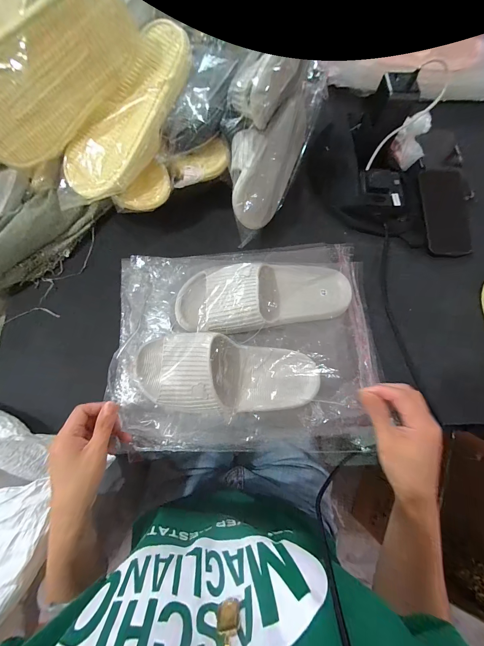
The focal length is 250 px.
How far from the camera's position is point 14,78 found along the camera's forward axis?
31.4 centimetres

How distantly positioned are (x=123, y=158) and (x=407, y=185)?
0.483 meters

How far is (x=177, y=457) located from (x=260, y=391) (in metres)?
0.286

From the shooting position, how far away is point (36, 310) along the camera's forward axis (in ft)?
1.313

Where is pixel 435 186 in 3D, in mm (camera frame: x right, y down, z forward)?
(358, -253, 469)

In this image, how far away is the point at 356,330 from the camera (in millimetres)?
401

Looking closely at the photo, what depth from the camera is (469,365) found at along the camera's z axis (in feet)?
1.284

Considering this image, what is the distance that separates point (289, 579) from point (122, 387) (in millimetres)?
292

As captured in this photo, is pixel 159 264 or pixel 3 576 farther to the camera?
pixel 159 264

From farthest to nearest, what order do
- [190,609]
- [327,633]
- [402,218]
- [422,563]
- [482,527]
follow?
[482,527] > [402,218] > [422,563] > [190,609] > [327,633]

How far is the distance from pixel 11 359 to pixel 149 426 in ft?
0.837

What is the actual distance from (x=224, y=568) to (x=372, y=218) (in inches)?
20.82

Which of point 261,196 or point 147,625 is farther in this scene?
point 261,196

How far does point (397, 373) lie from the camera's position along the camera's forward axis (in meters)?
0.384

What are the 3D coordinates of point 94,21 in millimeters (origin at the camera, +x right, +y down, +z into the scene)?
(-174, -355, 299)

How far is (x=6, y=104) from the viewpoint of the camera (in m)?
0.332

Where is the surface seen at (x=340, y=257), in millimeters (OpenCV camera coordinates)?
(168, -112, 434)

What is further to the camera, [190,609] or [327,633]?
[190,609]

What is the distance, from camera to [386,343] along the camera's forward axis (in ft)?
1.308

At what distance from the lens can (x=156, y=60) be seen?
1.122 feet

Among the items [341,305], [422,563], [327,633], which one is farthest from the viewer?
[341,305]

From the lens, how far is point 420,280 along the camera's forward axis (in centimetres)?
43.6

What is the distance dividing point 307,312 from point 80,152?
0.416 meters
